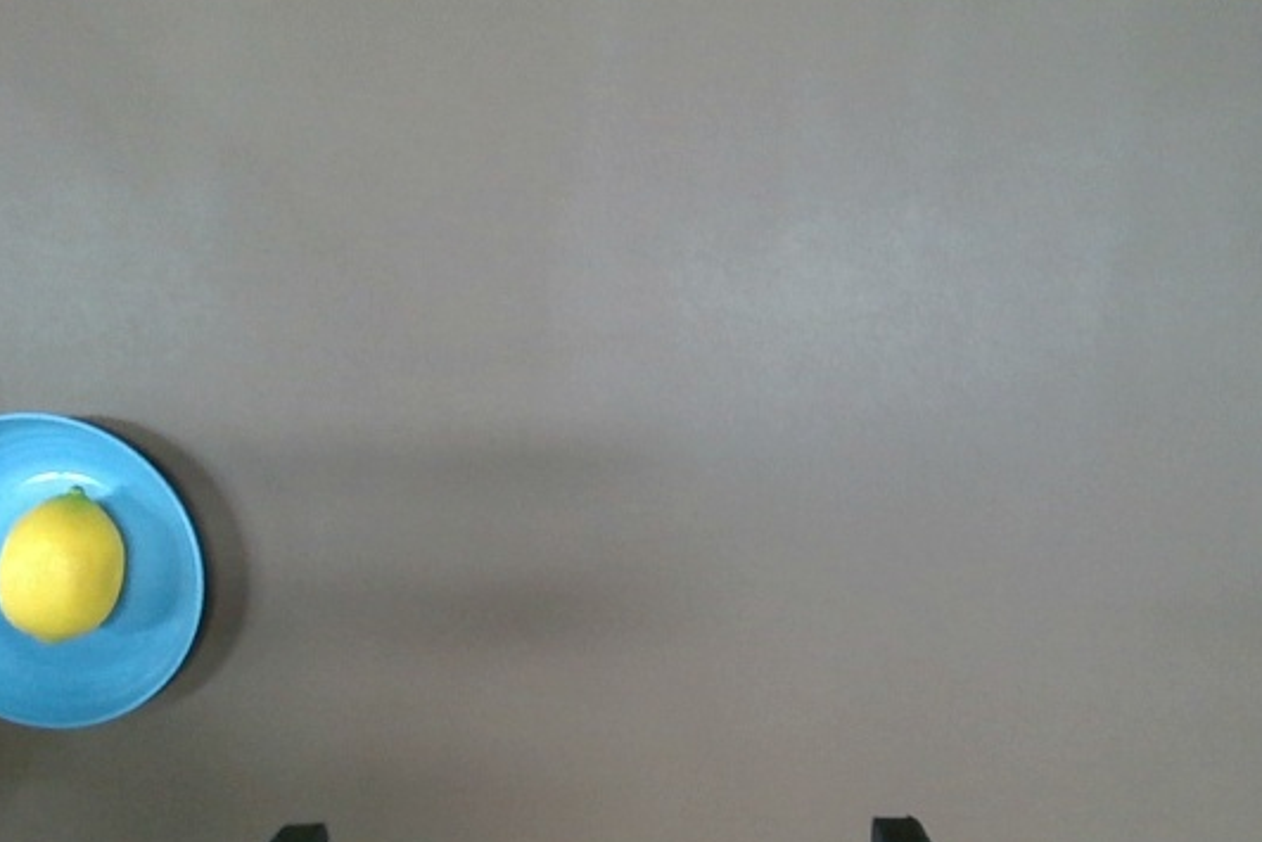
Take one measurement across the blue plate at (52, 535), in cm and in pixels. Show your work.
True size ≈ 20.1 cm
Opposite edges: (52, 416), (52, 726)
Apparent size = 726 - 416 = 310 px
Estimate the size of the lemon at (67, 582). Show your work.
True size ≈ 7.6 cm
Opposite edges: (27, 515), (94, 627)
Apparent size = √((94 - 27)² + (627 - 515)²) = 131 px
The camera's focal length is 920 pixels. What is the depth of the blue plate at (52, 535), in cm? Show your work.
Depth = focal length × true size / apparent size = 920 × 20.1 / 310 = 59.7 cm
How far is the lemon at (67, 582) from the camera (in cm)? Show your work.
Depth = focal length × true size / apparent size = 920 × 7.6 / 131 = 53.4 cm
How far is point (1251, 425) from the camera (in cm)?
55.2
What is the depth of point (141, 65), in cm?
54.3
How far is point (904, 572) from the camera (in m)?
0.571
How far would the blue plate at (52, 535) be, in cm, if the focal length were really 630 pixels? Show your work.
Depth = focal length × true size / apparent size = 630 × 20.1 / 310 = 40.8 cm
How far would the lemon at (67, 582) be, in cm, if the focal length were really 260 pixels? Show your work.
Depth = focal length × true size / apparent size = 260 × 7.6 / 131 = 15.1 cm
